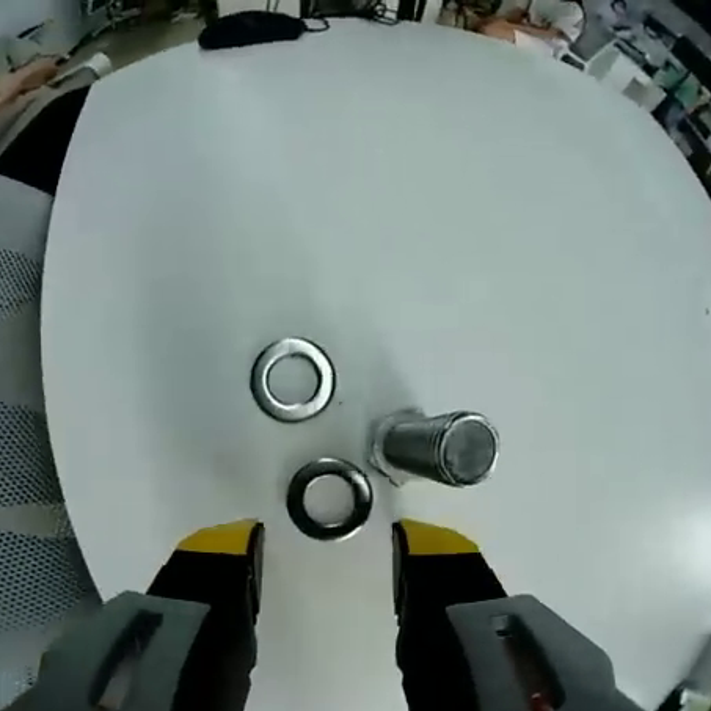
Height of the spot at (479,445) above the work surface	68 mm.
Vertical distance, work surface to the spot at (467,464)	68 mm.
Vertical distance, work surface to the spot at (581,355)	0 mm.
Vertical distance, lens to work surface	144 mm.
